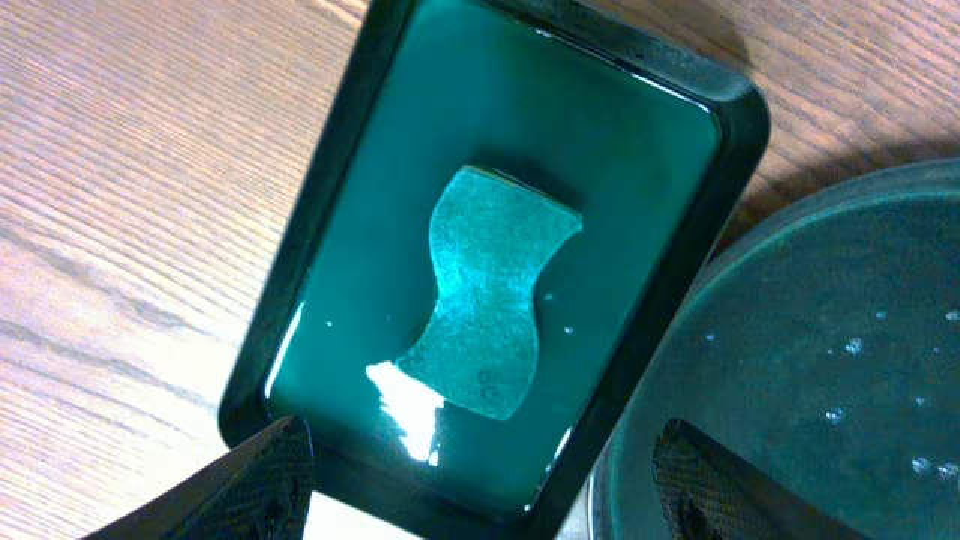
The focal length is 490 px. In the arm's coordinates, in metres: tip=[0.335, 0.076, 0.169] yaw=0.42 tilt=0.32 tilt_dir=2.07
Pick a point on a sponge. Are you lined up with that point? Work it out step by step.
Sponge: pixel (488, 293)
Going straight down, the gripper lands at: (489, 297)
Error right in the image ≈ -0.001 m
Error up in the image ≈ 0.001 m
Image right, in the arm's axes = (cos(yaw), sin(yaw)) = (cos(0.42), sin(0.42)) = (0.913, 0.408)
Image up, in the arm's axes = (-sin(yaw), cos(yaw)) = (-0.408, 0.913)
Move = error right × image right + error up × image up = -0.001 × (0.913, 0.408) + 0.001 × (-0.408, 0.913) = (-0.001, 0.001) m
Goal = tip + move = (0.335, 0.076) + (-0.001, 0.001) = (0.334, 0.077) m
Distance to move = √((-0.001)² + 0.001²) = 0.001 m
Lined up (within 0.02 m)? 0.001 < 0.02, so yes
